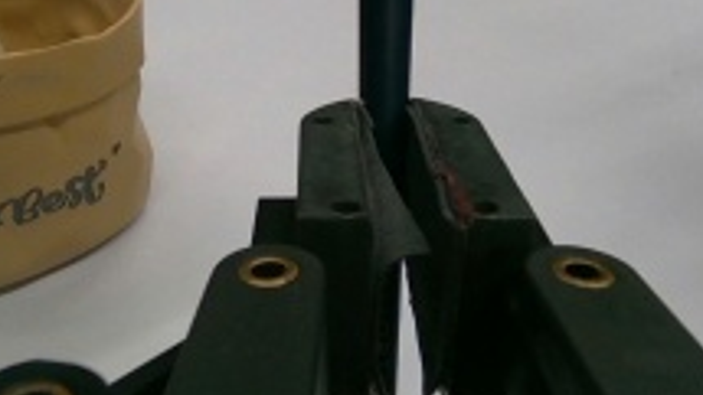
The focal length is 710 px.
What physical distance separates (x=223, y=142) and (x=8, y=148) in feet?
0.336

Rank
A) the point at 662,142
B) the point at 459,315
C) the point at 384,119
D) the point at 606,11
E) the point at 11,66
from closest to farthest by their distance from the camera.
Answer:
1. the point at 459,315
2. the point at 384,119
3. the point at 11,66
4. the point at 662,142
5. the point at 606,11

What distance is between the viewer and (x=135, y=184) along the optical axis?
0.217 metres

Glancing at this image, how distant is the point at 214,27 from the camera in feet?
1.069

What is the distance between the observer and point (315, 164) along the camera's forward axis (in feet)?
0.259

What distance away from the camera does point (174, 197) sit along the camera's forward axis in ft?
0.791

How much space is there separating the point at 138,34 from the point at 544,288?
0.155m

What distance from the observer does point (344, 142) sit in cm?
8.4

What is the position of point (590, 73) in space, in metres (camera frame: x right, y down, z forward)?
(0.115, -0.061, 0.346)

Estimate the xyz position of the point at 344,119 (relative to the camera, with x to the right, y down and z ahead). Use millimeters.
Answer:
(-1, -10, 91)

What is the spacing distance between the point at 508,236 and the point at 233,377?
0.102 ft

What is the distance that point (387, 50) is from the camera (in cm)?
9.3

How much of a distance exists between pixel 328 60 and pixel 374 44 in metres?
0.231

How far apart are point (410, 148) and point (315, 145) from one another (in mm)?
14

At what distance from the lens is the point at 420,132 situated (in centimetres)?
8.9

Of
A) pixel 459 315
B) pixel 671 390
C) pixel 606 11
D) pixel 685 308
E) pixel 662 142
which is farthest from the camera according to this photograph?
pixel 606 11

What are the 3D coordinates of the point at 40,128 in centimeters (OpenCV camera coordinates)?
(-7.8, -1.7, 17.4)

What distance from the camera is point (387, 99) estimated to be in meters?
0.094

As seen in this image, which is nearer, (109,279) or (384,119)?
(384,119)

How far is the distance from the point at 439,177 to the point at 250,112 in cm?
21.2

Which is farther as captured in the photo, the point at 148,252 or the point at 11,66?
the point at 148,252

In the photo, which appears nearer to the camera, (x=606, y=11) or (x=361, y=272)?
(x=361, y=272)

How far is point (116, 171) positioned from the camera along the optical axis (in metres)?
0.203
